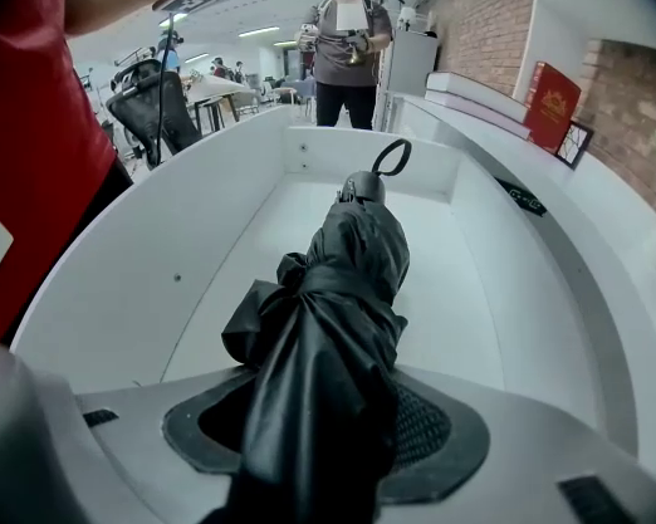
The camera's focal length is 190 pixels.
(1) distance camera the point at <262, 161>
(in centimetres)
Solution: 23.0 cm.
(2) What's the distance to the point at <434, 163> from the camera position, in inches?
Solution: 10.3 in.
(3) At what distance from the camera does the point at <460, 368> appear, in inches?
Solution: 5.1 in.
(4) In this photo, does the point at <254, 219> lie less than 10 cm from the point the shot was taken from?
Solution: No.
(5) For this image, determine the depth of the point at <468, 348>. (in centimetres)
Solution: 14.0 cm.
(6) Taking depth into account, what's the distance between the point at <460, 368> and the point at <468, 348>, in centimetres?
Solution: 2.1 cm.
